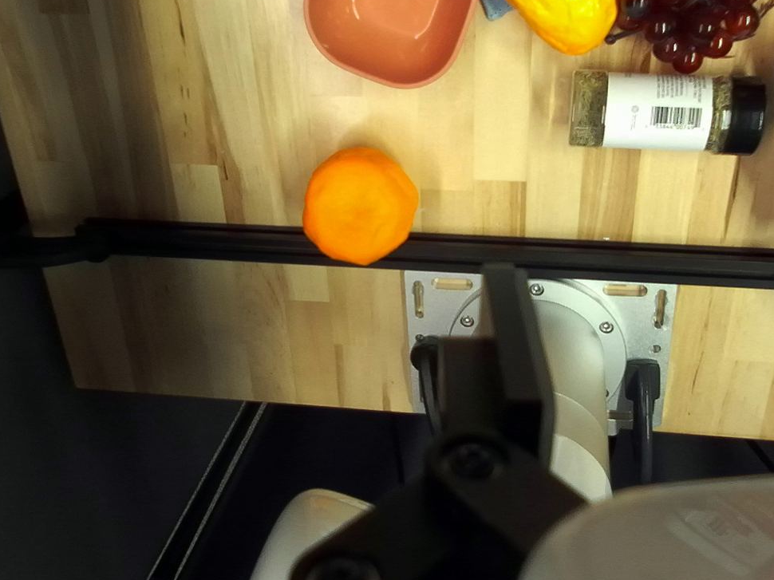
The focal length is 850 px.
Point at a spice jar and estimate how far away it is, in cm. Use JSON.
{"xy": [638, 111], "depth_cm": 47.3}
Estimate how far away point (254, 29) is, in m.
0.534
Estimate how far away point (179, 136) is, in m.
0.579
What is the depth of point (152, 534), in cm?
90.1
